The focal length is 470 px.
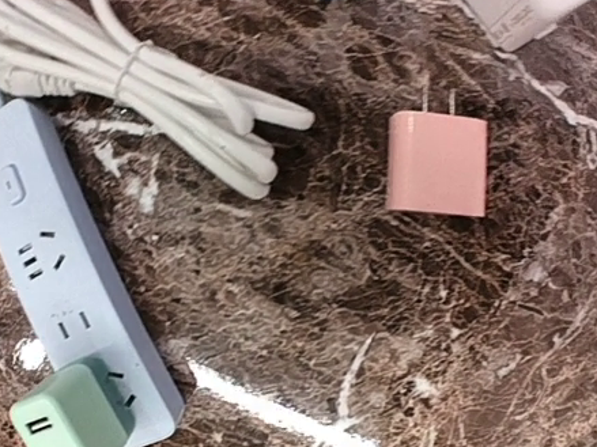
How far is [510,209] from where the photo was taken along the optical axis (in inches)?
8.45

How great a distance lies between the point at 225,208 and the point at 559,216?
0.168m

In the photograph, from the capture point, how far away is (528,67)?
0.213 m

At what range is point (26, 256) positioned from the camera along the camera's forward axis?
18.5 cm

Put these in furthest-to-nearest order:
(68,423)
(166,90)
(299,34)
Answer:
(299,34), (166,90), (68,423)

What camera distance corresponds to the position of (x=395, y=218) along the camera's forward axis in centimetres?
21.4

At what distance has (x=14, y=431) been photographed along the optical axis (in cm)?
21.5

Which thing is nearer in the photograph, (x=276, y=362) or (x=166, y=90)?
(x=166, y=90)

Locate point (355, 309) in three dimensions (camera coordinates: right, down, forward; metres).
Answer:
(0.027, 0.040, 0.215)

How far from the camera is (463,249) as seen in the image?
0.215 metres

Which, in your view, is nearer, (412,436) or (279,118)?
(279,118)

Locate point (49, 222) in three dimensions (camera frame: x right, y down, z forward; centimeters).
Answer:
(-10.9, -0.2, 18.5)

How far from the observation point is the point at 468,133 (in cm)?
18.7

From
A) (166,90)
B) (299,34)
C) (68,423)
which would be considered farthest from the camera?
(299,34)

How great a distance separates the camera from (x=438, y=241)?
215mm

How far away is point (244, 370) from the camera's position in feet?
0.705

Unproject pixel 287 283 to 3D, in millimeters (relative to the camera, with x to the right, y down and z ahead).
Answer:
(-5, 28, 214)

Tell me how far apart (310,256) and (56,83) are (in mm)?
142

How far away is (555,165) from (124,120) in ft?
0.708

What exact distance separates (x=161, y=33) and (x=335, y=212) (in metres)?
0.122

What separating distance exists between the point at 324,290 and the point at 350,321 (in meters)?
0.019

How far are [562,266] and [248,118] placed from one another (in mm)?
172

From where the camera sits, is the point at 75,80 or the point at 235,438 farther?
the point at 235,438
